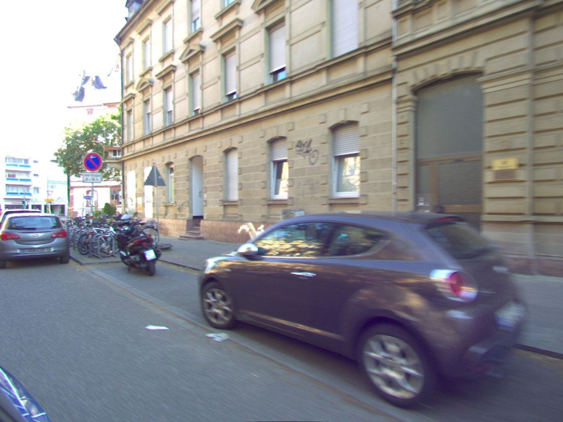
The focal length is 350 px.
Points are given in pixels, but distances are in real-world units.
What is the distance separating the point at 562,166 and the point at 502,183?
36.9 inches

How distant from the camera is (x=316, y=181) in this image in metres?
10.5

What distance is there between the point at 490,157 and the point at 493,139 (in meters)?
0.34

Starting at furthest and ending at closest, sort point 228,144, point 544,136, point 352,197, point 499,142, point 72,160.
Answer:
point 72,160 > point 228,144 > point 352,197 > point 499,142 > point 544,136

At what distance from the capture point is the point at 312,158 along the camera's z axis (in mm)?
10567

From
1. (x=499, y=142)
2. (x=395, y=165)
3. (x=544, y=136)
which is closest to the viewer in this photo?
(x=544, y=136)

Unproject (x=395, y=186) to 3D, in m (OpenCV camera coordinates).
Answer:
(2.76, -0.57, 8.40)

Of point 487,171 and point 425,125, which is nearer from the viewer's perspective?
point 487,171

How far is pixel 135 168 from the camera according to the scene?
21.8m

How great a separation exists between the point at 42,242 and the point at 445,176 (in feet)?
34.7

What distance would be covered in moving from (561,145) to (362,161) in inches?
166

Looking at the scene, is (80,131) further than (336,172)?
Yes

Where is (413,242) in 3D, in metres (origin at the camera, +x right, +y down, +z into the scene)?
(1.04, 0.24, 2.76)

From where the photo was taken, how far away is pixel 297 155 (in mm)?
11044

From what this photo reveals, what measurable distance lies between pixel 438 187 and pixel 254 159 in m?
6.80

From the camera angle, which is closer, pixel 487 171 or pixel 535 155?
pixel 535 155

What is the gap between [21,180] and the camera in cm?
7237

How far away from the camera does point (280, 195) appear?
484 inches

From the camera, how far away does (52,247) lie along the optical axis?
393 inches

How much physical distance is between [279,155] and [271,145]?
56 centimetres

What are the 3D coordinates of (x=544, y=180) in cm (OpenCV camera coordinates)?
(474, -53, 622)

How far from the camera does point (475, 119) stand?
7186 millimetres

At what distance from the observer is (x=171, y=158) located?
17915mm
